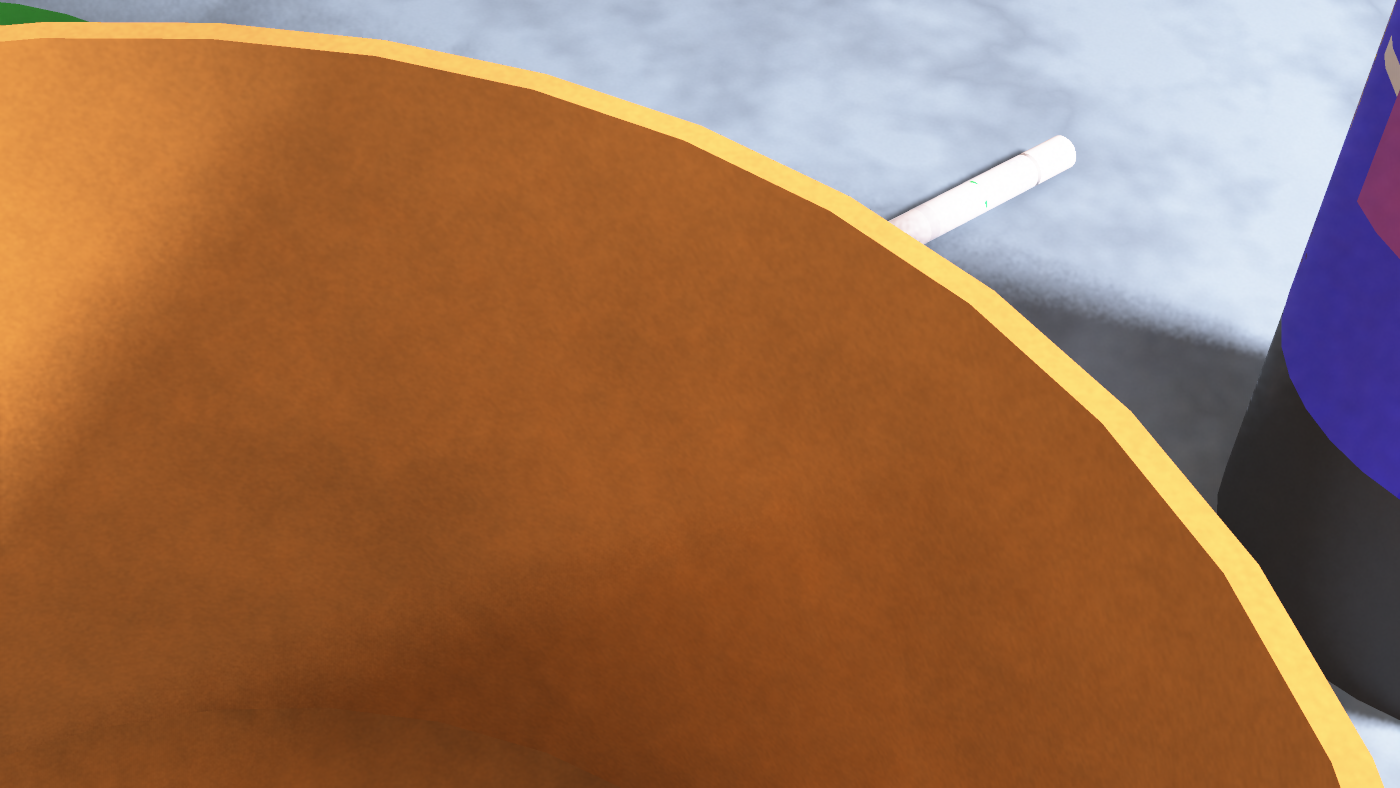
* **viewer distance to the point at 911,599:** 17.6 centimetres
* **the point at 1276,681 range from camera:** 12.3 centimetres
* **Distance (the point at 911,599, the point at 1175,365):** 15.6 centimetres
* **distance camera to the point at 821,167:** 35.4 centimetres
